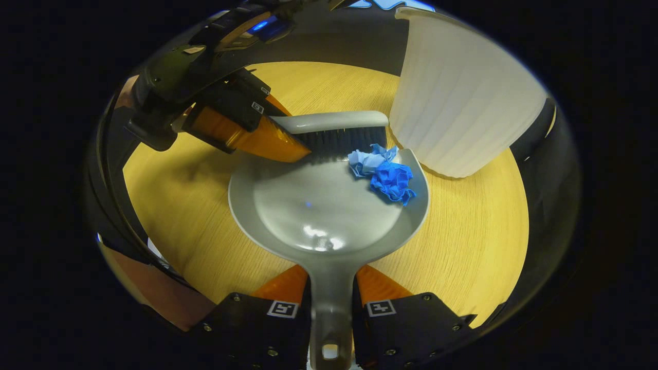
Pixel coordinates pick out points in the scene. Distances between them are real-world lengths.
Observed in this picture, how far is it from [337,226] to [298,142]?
0.100 metres

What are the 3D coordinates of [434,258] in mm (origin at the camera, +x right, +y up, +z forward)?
(120, -91, 145)

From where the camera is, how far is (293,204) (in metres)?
0.166

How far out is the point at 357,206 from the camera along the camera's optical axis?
16.7 centimetres

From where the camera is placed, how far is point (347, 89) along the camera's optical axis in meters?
0.300

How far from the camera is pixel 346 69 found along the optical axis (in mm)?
372

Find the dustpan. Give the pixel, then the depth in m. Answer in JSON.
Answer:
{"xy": [308, 215], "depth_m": 0.162}

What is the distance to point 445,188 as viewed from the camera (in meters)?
0.187

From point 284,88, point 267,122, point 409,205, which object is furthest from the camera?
point 284,88

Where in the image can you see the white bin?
(462, 108)

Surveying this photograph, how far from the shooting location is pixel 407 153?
0.176 m

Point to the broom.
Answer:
(334, 131)

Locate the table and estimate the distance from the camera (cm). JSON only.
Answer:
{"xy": [462, 246], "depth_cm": 14.8}

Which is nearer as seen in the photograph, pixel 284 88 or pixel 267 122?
pixel 267 122

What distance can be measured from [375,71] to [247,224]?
0.567 metres

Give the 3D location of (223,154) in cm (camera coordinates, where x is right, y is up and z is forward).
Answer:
(-16.6, 6.1, 21.4)

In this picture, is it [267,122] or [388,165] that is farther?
[388,165]

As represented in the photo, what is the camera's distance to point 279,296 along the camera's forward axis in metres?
0.078

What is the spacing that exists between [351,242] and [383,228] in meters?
0.036

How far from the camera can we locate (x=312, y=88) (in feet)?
0.986
